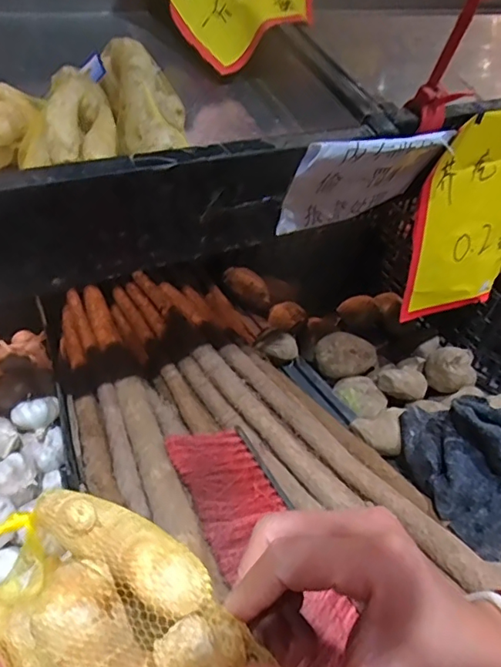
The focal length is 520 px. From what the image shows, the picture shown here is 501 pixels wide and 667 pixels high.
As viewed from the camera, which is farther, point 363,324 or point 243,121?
point 363,324

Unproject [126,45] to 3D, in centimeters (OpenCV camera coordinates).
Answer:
(-11.2, -26.0, 46.8)

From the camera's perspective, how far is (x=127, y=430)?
25.78 inches

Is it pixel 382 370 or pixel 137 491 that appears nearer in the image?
pixel 137 491

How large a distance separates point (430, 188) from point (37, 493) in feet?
1.977

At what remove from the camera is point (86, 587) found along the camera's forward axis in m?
0.191

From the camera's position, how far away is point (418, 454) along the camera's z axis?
0.685 m

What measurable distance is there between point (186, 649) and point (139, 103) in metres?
0.418

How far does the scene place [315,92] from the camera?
23.26 inches

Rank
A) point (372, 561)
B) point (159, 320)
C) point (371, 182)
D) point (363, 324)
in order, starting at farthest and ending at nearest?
1. point (363, 324)
2. point (159, 320)
3. point (371, 182)
4. point (372, 561)

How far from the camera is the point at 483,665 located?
0.646ft

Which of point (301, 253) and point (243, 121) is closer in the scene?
point (243, 121)

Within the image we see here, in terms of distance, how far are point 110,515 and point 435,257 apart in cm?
59.5

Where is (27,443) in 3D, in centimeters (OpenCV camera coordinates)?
(-27.5, 13.5, 63.9)

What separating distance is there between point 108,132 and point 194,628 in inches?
14.66

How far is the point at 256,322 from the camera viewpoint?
3.155ft

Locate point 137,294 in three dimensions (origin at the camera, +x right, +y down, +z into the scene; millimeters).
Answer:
(-185, -64, 851)

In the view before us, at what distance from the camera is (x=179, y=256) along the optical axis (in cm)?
52.5

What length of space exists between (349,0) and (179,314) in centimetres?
57.5

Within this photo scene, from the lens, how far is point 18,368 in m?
0.684

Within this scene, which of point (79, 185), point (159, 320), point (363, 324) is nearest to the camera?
point (79, 185)

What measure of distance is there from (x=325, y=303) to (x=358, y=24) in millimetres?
564

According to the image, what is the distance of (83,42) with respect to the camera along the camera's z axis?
60.6 cm
